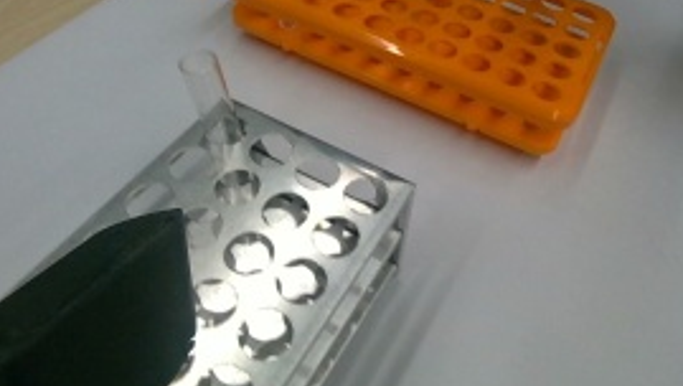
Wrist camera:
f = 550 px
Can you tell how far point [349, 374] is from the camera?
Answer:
26.1cm
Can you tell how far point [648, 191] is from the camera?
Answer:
32.6cm
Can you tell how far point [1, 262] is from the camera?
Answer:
29.7cm
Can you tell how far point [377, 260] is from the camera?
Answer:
24.7cm
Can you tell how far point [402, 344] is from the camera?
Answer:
27.0cm
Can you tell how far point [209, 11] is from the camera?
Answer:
42.3cm
